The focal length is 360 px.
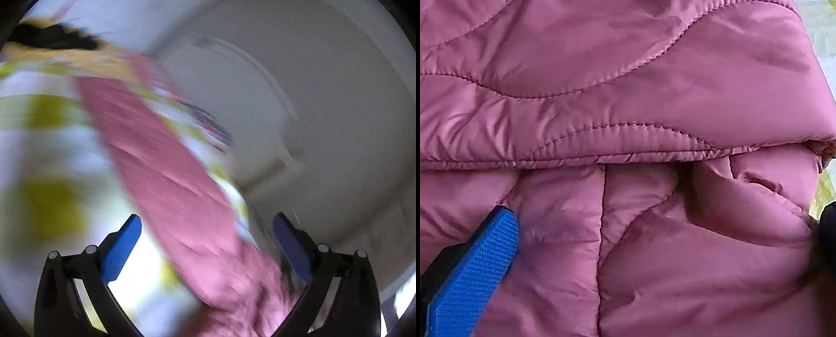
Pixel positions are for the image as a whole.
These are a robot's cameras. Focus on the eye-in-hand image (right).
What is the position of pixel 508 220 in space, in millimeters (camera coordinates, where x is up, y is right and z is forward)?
(-19, -41, 119)

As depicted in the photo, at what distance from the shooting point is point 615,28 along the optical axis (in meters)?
0.145

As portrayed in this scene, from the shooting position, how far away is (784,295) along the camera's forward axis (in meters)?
0.104

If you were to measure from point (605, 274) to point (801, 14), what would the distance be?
8.10 inches

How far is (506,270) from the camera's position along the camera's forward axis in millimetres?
122

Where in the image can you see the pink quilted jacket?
(562, 50)

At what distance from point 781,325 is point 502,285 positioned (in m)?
0.093

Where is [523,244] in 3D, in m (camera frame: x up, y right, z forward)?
(-0.028, -0.038, 0.127)

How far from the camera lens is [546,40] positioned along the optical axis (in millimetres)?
149

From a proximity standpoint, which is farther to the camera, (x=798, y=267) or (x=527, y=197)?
(x=527, y=197)

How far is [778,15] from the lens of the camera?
5.23 inches

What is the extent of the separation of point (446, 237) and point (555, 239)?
43 mm

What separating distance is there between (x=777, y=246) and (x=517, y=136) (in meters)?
0.097

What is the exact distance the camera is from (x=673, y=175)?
5.39 inches

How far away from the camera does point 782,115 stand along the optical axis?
4.63 inches

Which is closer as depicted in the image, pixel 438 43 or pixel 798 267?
pixel 798 267

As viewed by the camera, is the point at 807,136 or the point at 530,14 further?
the point at 530,14

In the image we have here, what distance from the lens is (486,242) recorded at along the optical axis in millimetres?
101
